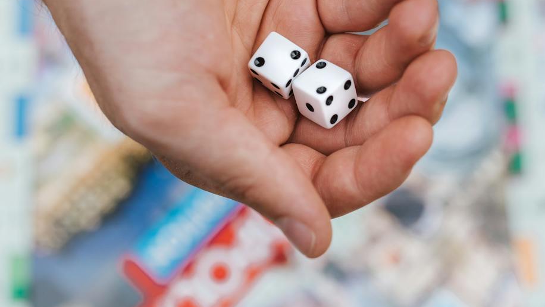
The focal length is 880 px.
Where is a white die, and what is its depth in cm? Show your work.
Pixel: (325, 93)
Endpoints: (312, 65), (337, 122)
Span in pixels = √((337 - 312)² + (122 - 65)²) = 62 px
True span ≈ 2.0 cm
Depth = focal length × true span / span in pixels = 880 × 2.0 / 62 = 28.4 cm
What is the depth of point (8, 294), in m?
0.355
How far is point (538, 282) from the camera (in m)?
0.365
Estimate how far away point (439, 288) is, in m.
0.362
